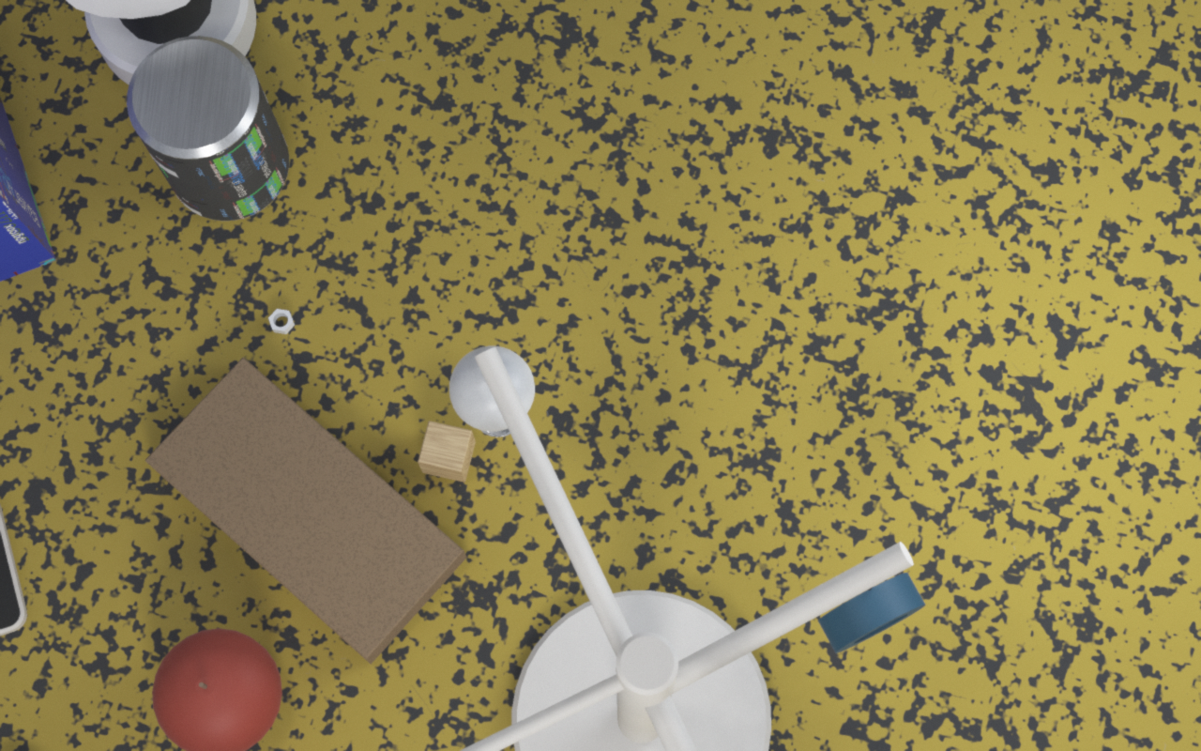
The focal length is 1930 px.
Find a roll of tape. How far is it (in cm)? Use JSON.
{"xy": [871, 612], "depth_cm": 98.5}
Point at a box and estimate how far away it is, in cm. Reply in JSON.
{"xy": [307, 510], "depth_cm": 109.8}
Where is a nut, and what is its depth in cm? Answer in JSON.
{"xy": [277, 315], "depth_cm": 115.0}
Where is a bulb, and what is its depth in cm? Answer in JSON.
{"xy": [479, 395], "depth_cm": 95.1}
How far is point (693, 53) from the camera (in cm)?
119.6
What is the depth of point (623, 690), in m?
0.846
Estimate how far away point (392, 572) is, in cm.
108.8
